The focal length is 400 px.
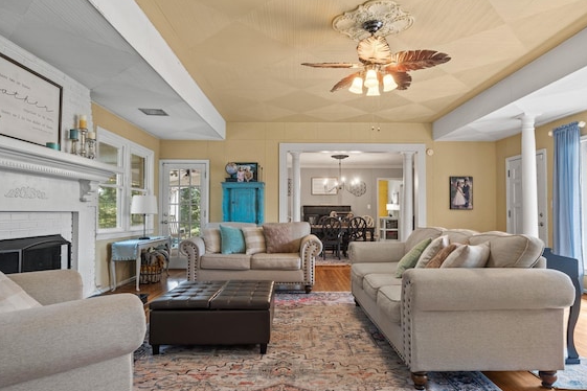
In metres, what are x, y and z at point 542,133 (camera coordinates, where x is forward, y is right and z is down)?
(5.64, 3.60, -0.90)

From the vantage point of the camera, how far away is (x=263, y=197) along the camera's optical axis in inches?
269

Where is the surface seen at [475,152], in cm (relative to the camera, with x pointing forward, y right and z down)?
(705, 327, -78)

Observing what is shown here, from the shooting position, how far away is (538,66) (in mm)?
3929

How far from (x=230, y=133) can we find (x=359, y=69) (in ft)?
11.2

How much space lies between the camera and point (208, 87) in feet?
16.6

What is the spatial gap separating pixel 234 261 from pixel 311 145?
2.90 metres

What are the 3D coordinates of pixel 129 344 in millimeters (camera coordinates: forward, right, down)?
(1417, -576, 524)

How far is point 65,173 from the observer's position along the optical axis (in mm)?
3491

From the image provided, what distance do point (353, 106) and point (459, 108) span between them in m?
1.59

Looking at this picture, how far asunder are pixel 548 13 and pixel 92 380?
3775mm

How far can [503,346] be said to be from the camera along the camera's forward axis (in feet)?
7.24

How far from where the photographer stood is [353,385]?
7.55 ft

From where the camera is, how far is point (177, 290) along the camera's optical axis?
322 centimetres

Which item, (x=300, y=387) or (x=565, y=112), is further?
(x=565, y=112)

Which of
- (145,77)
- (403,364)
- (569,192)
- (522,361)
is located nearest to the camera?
(522,361)

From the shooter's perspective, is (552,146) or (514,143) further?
(514,143)

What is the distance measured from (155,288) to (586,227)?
5.56m

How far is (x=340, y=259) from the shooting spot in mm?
8015

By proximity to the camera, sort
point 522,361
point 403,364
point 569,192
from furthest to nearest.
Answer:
1. point 569,192
2. point 403,364
3. point 522,361

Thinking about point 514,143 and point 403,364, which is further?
point 514,143

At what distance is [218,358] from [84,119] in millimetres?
2535

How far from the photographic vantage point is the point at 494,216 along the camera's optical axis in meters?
7.05
